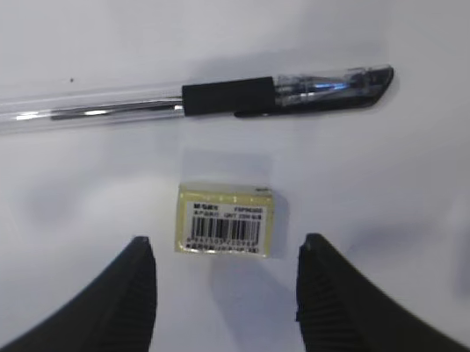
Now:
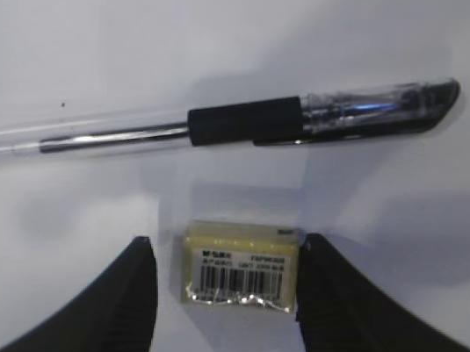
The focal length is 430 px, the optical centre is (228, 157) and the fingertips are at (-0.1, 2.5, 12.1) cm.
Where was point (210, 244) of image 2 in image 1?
[200, 198]
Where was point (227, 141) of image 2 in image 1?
[214, 112]
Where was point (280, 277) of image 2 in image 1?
[258, 225]
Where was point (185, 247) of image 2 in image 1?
[179, 202]
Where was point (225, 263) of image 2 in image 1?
[213, 214]
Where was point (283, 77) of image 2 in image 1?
[259, 61]
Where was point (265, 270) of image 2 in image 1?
[246, 219]
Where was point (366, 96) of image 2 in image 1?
[325, 78]
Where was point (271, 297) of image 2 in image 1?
[251, 243]
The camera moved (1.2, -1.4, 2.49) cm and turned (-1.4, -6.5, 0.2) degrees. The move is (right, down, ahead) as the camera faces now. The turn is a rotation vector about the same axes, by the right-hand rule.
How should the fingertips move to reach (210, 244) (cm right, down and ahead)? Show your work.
Match in image 1: (200, 198)
Lens distortion: small
With the camera's turn undone = (200, 198) rotated by (1.4, 6.5, -0.2) degrees = (249, 187)
Parallax in y = 187 - 244 = -57 px
Pixels from centre = 187 - 157 = 30 px
Depth = (focal length * move down - pixels from centre * move ahead) / parallax = (430 * (-1.4) - 30 * 2.49) / (-57) = (-602 - 74.7) / (-57) = -676.7 / (-57) = 11.9 cm
Right of the camera = (x - centre x) * depth / focal length = (210 - 228) * 11.9 / 430 = -0.5 cm
Down from the camera = (y - centre y) * depth / focal length = (244 - 157) * 11.9 / 430 = 2.4 cm
From the fingertips = (right, down, depth) - fingertips = (-0.5, 2.4, 11.9) - (-0.1, 2.5, 12.1) = (-0.4, -0.1, -0.2) cm
Between the fingers? yes
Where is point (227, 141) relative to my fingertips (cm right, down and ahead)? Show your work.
Match in image 1: (214, 112)
Lens distortion: small
With the camera's turn undone = (214, 112) rotated by (1.4, 6.5, -0.2) degrees = (263, 101)
Parallax in y = 101 - 141 = -40 px
Pixels from centre = 101 - 157 = -56 px
Depth = (focal length * move down - pixels from centre * move ahead) / parallax = (430 * (-1.4) - (-56) * 2.49) / (-40) = (-602 - (-139.44)) / (-40) = -462.56 / (-40) = 11.6 cm
Right of the camera = (x - centre x) * depth / focal length = (227 - 228) * 11.6 / 430 = 0.0 cm
Down from the camera = (y - centre y) * depth / focal length = (141 - 157) * 11.6 / 430 = -0.4 cm
From the fingertips = (right, down, depth) - fingertips = (0.0, -0.4, 11.6) - (-0.1, 2.5, 12.1) = (0.1, -2.9, -0.5) cm
Between the fingers? no
